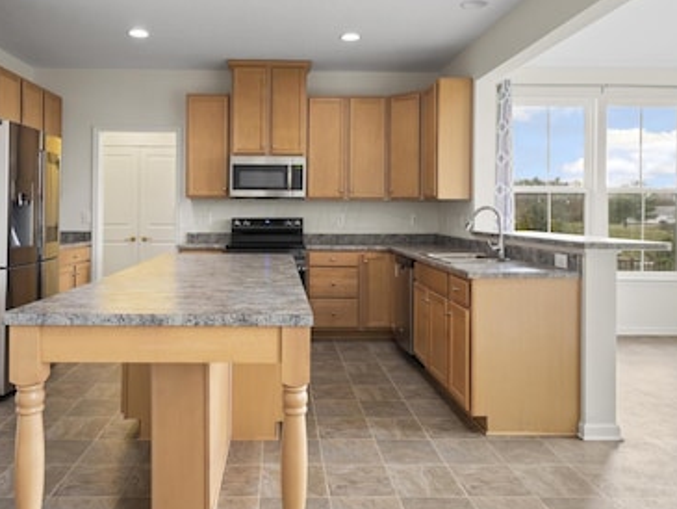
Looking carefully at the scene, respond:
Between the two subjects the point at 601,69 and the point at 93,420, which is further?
the point at 601,69

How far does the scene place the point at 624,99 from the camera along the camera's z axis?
17.8 feet

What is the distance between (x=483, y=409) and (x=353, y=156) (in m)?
2.95

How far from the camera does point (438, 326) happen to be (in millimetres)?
3680

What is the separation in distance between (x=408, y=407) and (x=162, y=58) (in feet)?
12.4

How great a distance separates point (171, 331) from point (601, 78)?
523 centimetres

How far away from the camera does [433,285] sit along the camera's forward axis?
12.6 feet

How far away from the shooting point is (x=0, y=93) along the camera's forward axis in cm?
386

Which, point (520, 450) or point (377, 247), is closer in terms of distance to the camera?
point (520, 450)

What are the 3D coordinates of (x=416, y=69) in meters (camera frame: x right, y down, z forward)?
(0.78, -1.91, 5.49)

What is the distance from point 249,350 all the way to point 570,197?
4698 millimetres

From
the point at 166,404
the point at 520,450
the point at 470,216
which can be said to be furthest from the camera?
the point at 470,216

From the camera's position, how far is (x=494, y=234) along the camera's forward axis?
14.0ft

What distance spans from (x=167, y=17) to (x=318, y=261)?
2506 millimetres

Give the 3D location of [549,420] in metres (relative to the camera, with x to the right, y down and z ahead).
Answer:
(1.13, 0.89, 3.14)

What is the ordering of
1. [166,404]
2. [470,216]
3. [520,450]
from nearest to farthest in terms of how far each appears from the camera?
[166,404]
[520,450]
[470,216]

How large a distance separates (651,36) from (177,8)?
4.10 metres

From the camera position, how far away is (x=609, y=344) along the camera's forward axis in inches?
122

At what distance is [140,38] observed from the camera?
4.23 meters

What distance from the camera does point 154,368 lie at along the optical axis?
195 cm

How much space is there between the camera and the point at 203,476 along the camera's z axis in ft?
6.66

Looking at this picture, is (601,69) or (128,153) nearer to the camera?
(601,69)

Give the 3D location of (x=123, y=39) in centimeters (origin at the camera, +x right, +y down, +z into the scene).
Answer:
(-183, -182, 427)
